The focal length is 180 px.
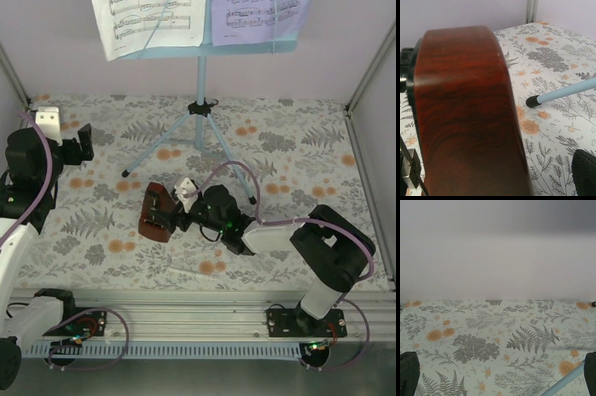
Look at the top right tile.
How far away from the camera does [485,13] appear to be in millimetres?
611

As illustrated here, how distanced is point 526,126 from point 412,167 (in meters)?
0.214

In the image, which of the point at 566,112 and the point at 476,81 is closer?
the point at 476,81

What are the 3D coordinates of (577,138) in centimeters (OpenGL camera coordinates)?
(11.8, -6.1, -26.6)

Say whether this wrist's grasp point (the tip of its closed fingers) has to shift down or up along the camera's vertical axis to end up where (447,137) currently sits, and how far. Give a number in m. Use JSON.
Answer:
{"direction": "up", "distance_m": 0.024}

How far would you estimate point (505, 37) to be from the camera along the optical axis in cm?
55.8

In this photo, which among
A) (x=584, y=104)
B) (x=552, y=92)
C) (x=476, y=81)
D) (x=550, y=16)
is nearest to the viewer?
(x=476, y=81)

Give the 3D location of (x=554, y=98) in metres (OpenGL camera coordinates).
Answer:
(0.086, -0.001, -0.274)

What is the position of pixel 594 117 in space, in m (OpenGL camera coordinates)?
(0.161, -0.033, -0.301)

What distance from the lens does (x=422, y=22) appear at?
0.516 m

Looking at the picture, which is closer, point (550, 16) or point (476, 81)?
point (476, 81)

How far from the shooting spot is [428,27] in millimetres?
532

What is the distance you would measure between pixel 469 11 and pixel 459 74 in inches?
23.93

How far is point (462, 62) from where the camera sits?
45mm

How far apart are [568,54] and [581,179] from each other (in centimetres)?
43.6

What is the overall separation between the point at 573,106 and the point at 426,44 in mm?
313

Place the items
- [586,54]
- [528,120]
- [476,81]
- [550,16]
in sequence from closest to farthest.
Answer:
1. [476,81]
2. [528,120]
3. [586,54]
4. [550,16]

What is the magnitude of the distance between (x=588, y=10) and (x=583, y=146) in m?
0.445

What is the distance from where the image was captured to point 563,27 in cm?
61.9

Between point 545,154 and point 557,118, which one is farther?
point 557,118

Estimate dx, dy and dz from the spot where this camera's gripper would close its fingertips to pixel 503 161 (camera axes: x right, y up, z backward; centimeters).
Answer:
(0.5, 1.5, 3.9)

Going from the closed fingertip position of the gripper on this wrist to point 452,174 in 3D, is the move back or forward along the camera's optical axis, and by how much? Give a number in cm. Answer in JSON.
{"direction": "back", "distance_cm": 3.9}

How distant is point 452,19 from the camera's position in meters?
0.561

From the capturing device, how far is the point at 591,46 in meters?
0.509

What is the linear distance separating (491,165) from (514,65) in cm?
38.9

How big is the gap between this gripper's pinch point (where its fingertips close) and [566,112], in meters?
0.246

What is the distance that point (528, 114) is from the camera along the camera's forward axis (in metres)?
0.304
